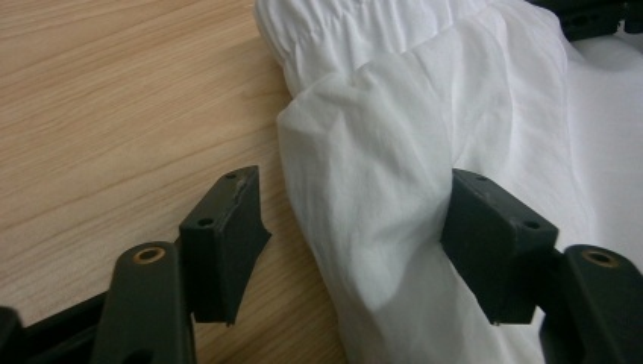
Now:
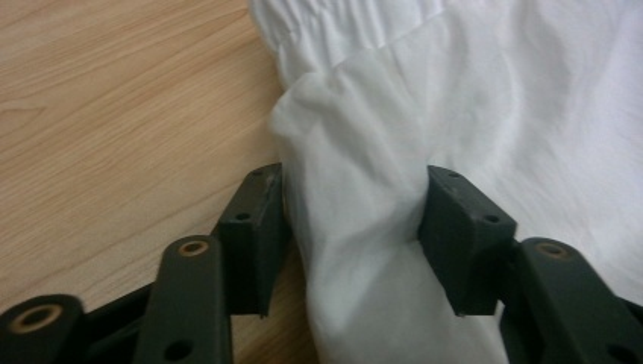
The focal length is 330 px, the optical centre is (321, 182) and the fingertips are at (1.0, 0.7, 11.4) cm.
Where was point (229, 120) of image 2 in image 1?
[193, 93]
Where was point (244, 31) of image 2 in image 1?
[214, 9]
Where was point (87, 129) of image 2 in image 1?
[35, 88]
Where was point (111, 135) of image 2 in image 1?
[62, 97]
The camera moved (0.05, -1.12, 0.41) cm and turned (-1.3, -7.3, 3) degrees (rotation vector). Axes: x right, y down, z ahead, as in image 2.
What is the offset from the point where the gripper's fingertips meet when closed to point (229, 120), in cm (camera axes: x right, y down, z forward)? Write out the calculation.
Same point in image 1: (193, 93)
Lens distortion: small
With the camera's turn undone = (193, 93) rotated by (1.3, 7.3, -3) degrees = (234, 94)
Disparity in y = 94 - 120 = -26 px
Pixels from centre = 94 - 182 = -88 px
Depth = (focal length * move down - pixels from centre * move ahead) / disparity = (330 * (-1.12) - (-88) * 0.41) / (-26) = (-369.6 - (-36.08)) / (-26) = -333.52 / (-26) = 12.8 cm
Right of the camera = (x - centre x) * depth / focal length = (229 - 321) * 12.8 / 330 = -3.6 cm
Down from the camera = (y - centre y) * depth / focal length = (120 - 182) * 12.8 / 330 = -2.4 cm
Offset = (right, down, depth) - fingertips = (-3.6, -2.4, 12.8) - (1.0, 0.7, 11.4) = (-4.6, -3.1, 1.4) cm
If I closed now, would that point be between the fingertips? no
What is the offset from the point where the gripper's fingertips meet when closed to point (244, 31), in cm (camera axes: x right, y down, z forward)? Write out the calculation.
Same point in image 1: (214, 9)
Lens distortion: small
With the camera's turn undone = (214, 9) rotated by (1.3, 7.3, -3) degrees = (249, 10)
Disparity in y = 10 - 31 = -21 px
Pixels from centre = 10 - 182 = -172 px
Depth = (focal length * move down - pixels from centre * move ahead) / disparity = (330 * (-1.12) - (-172) * 0.41) / (-21) = (-369.6 - (-70.52)) / (-21) = -299.08 / (-21) = 14.2 cm
Right of the camera = (x - centre x) * depth / focal length = (244 - 321) * 14.2 / 330 = -3.3 cm
Down from the camera = (y - centre y) * depth / focal length = (31 - 182) * 14.2 / 330 = -6.5 cm
Offset = (right, down, depth) - fingertips = (-3.3, -6.5, 14.2) - (1.0, 0.7, 11.4) = (-4.3, -7.2, 2.8) cm
If I closed now, would that point be between the fingertips? no
